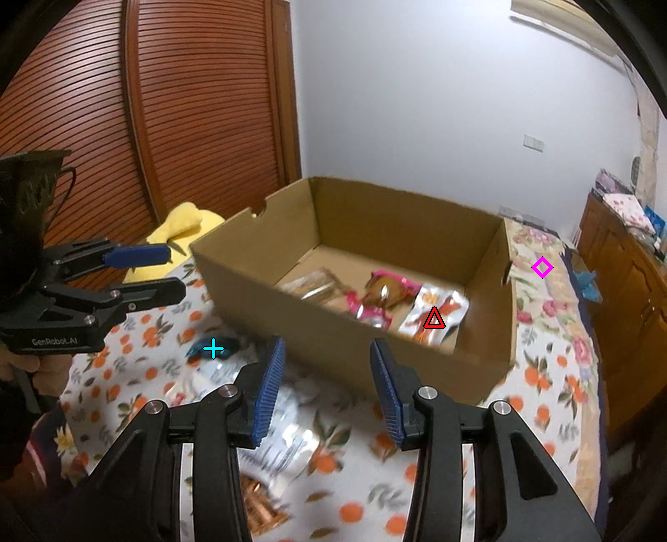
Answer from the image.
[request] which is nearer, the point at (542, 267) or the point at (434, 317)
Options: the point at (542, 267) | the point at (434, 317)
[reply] the point at (434, 317)
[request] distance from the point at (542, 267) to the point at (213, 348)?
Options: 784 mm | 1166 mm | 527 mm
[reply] 1166 mm
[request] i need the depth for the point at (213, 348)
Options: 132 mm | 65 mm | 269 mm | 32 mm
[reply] 269 mm
